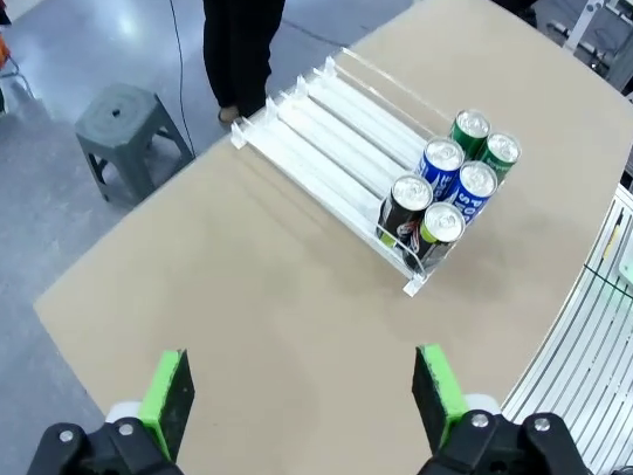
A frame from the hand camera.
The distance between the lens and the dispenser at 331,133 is 685 millimetres.
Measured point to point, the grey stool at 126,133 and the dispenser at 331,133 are 870 millimetres apart.
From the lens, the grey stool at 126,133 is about 1247 millimetres away.
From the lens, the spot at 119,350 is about 529 millimetres away.
